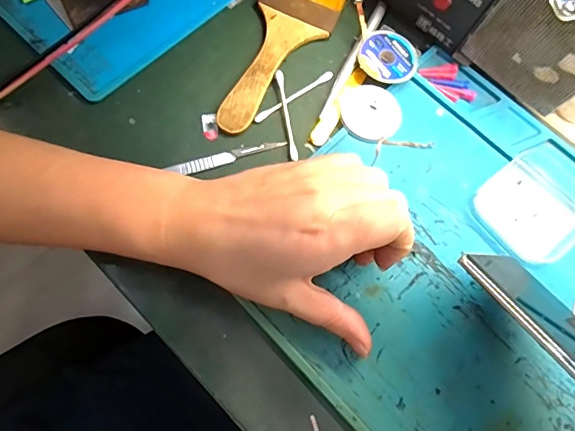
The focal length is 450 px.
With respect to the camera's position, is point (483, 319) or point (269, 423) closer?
point (269, 423)

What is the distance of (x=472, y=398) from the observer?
10.99 inches

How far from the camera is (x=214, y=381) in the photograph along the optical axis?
26.3 centimetres

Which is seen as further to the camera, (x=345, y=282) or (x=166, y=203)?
(x=345, y=282)

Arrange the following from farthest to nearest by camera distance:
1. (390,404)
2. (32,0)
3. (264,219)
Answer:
(32,0)
(390,404)
(264,219)

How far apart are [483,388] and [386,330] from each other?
6.3 centimetres

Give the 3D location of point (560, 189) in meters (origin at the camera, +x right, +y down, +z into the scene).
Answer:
(0.188, -0.019, 0.321)

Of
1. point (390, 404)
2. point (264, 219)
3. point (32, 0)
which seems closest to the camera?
point (264, 219)

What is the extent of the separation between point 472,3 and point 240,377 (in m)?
0.283

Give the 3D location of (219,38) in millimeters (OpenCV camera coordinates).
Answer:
(-53, -139, 336)

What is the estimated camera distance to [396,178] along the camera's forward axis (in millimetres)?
316

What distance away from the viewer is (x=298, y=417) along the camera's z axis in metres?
0.265

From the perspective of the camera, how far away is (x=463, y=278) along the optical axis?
0.984 feet

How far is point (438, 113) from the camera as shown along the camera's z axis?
334mm

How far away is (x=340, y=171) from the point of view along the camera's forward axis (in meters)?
0.264

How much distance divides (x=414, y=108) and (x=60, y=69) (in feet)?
0.836

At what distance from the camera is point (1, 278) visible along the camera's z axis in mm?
938

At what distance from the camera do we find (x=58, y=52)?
0.284 m

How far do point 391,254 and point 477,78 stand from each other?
176 millimetres

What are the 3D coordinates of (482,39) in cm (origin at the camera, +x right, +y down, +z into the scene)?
(14.0, -12.8, 32.4)

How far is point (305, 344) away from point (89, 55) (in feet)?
0.824

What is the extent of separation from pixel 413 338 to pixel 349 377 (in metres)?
0.047
